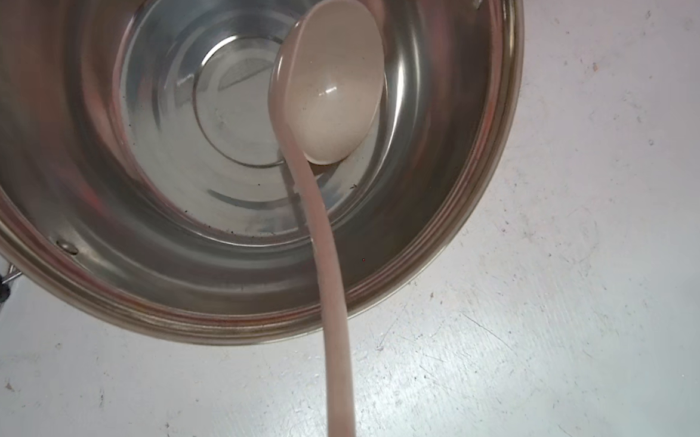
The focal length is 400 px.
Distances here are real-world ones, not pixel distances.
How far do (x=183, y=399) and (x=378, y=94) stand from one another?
0.797 feet

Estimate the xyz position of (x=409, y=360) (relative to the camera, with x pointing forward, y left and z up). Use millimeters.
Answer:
(311, -47, -105)

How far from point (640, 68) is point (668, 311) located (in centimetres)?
19.6

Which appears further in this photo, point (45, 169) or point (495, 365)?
point (495, 365)

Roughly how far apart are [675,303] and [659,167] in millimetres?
111

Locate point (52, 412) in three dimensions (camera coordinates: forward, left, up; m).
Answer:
(0.268, 0.206, -0.126)

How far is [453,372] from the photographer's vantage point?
0.317 m

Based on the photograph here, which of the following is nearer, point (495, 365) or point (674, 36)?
point (495, 365)

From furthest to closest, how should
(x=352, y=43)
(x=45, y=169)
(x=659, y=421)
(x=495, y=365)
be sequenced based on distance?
(x=659, y=421), (x=495, y=365), (x=352, y=43), (x=45, y=169)

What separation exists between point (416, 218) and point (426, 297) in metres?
0.113

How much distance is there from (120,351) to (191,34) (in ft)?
0.698

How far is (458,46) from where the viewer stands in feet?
0.764

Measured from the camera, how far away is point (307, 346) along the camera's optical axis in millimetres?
297

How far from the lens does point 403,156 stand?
0.939ft

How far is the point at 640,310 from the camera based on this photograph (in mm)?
343

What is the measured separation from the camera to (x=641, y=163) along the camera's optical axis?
344 mm

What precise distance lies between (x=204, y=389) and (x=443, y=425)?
18.8cm

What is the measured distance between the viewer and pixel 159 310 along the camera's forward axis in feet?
0.573

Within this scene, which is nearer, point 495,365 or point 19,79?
point 19,79

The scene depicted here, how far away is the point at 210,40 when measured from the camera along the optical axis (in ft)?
0.942

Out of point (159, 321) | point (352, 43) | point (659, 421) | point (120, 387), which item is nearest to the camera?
point (159, 321)

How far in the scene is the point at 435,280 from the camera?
0.314m

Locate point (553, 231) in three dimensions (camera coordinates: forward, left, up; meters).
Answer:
(0.331, -0.167, -0.011)
